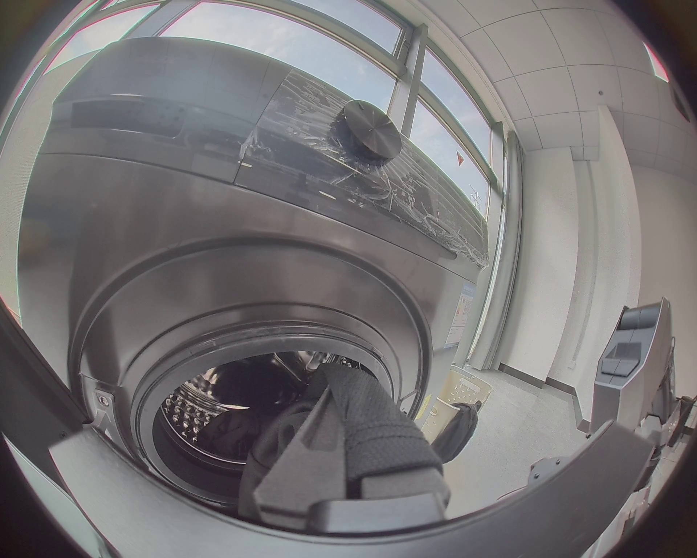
What's the range from the camera to the spot at pixel column 234, row 213?
[A] 18.8cm [B] 10.5cm
B

Identify the one closer to the camera: the spot at pixel column 296, row 169 or the spot at pixel column 464, row 278.
[A] the spot at pixel column 464, row 278 [B] the spot at pixel column 296, row 169
B

Please tell me the depth of the spot at pixel column 315, row 219 as seen from the camera.
[A] 6.9cm [B] 13.2cm
B

which is deeper the spot at pixel column 239, row 127 or the spot at pixel column 262, row 293
[A] the spot at pixel column 239, row 127 [B] the spot at pixel column 262, row 293
B

Quick check: how far is the spot at pixel column 234, row 213 from the spot at pixel column 262, row 293?
[A] 23.3cm [B] 6.0cm [C] 11.8cm [D] 3.0cm
B

is the spot at pixel column 260, row 182 further away than 20cm from cam
[A] Yes [B] No
B

